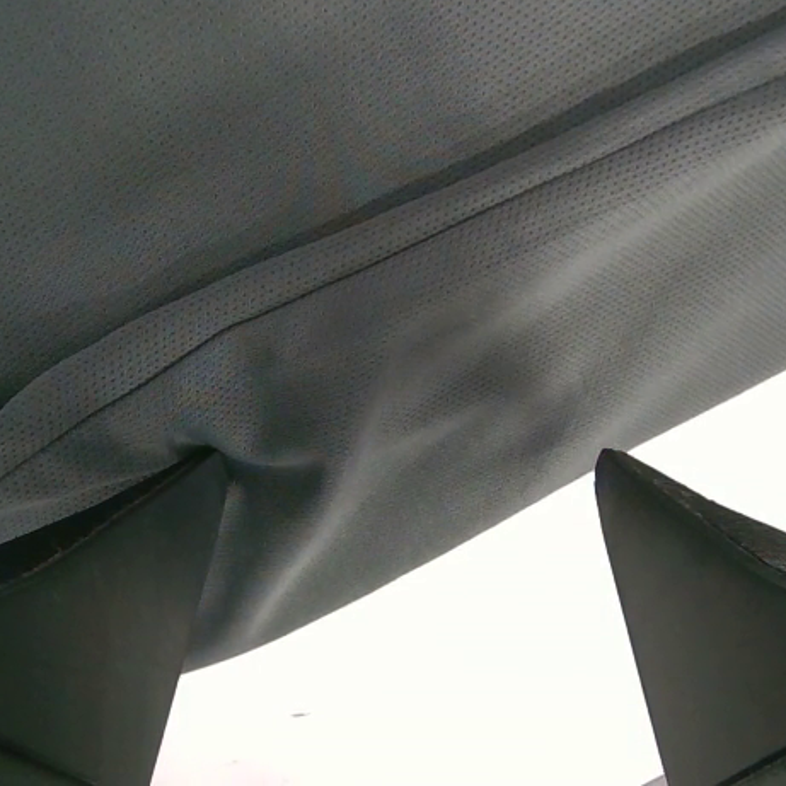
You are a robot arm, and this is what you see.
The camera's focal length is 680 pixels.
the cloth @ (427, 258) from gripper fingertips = 4.9 cm.
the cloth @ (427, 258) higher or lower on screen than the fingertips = Higher.
